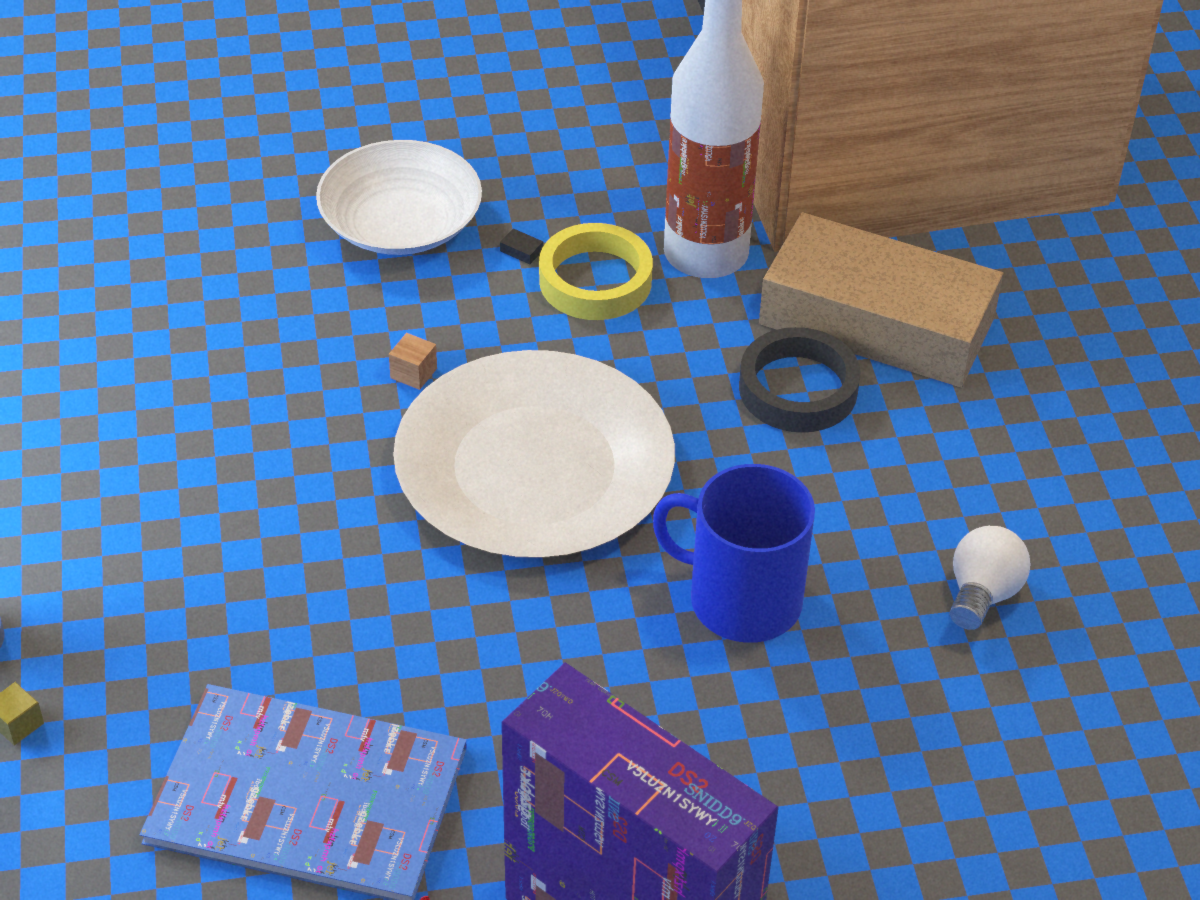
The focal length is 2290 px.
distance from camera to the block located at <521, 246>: 2.02 metres.
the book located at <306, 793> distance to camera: 1.62 metres.
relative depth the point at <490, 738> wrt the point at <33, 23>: -0.57 metres.
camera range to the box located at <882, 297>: 1.92 metres.
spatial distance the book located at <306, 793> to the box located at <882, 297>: 0.65 metres.
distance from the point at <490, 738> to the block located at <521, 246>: 0.52 metres.
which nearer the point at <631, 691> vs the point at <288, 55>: The point at <631, 691>.
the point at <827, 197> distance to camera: 2.00 metres.
